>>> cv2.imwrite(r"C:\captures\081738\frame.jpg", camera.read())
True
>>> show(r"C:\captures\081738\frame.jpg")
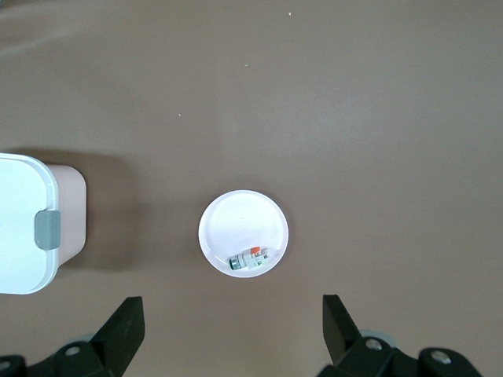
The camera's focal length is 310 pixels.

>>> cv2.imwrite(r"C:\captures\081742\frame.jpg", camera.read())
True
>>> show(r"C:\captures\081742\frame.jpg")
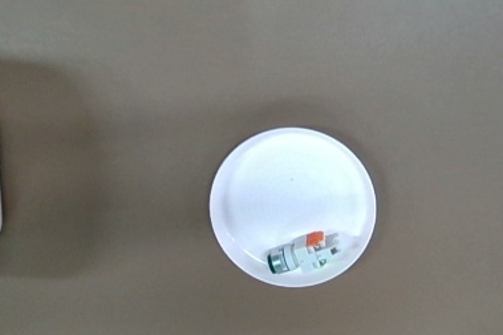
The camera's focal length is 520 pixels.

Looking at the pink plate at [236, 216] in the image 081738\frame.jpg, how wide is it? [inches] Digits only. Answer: 7.3
